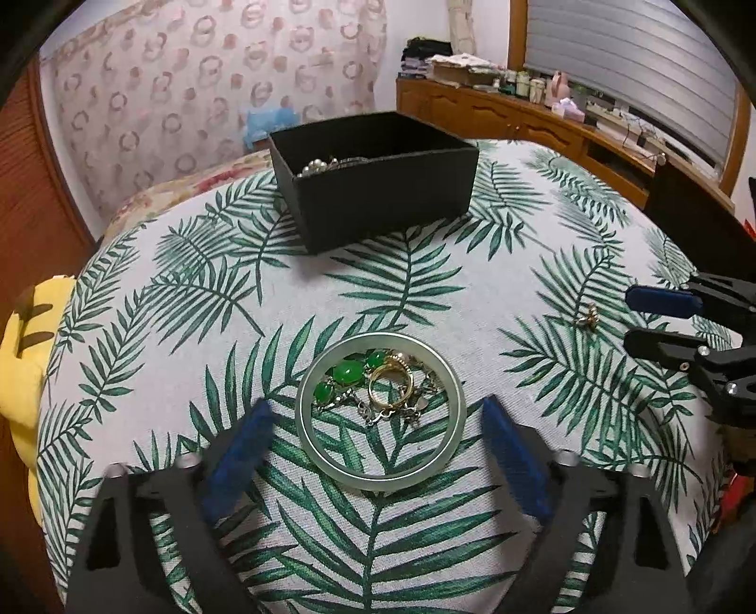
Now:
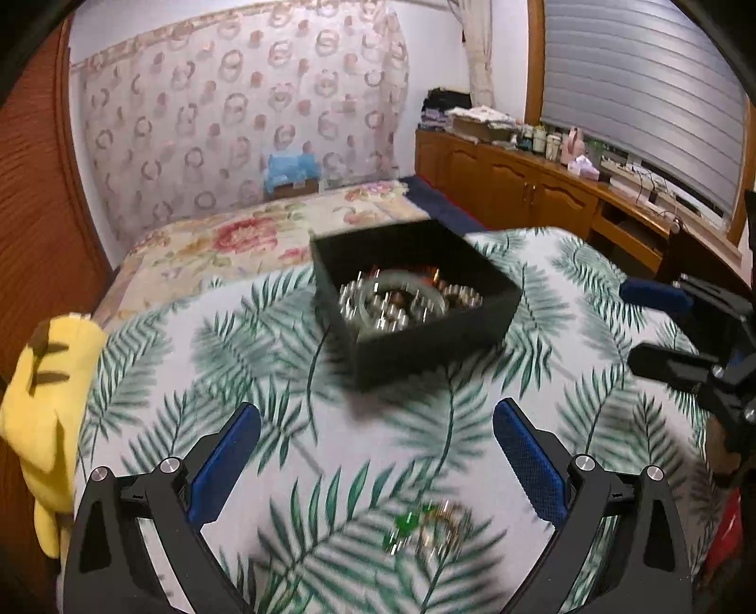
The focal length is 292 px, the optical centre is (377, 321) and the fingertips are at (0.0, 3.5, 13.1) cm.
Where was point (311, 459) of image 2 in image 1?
[253, 321]
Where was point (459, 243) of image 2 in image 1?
[418, 126]
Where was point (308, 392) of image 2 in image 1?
[258, 262]
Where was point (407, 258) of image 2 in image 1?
[366, 152]
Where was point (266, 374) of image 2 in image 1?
[219, 254]
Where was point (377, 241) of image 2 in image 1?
[335, 133]
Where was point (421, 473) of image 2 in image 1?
[372, 326]
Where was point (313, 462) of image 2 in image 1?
[255, 324]
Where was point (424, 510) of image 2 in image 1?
[373, 360]
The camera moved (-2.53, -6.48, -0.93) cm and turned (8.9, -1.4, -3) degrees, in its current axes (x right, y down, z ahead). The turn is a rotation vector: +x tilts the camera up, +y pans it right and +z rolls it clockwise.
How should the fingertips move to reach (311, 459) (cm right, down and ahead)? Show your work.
Same point in image 1: (253, 321)
Lens distortion: too large to triangulate
Depth ≈ 16.0 cm
Right of the camera ≈ -4.0 cm
Down from the camera ≈ 8.4 cm
Offset = (right, down, depth) − fingertips = (-4.0, 8.4, 16.0) − (0.0, 3.5, 13.1) = (-4.0, 4.9, 2.9) cm
Between the fingers? no
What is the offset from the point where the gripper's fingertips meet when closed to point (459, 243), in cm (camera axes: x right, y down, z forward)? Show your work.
Same point in image 1: (418, 126)
Lens distortion: too large to triangulate
Depth ≈ 24.7 cm
Right of the camera ≈ 7.3 cm
Down from the camera ≈ -7.0 cm
Offset = (right, down, depth) − fingertips = (7.3, -7.0, 24.7) − (0.0, 3.5, 13.1) = (7.3, -10.5, 11.6) cm
Between the fingers? no
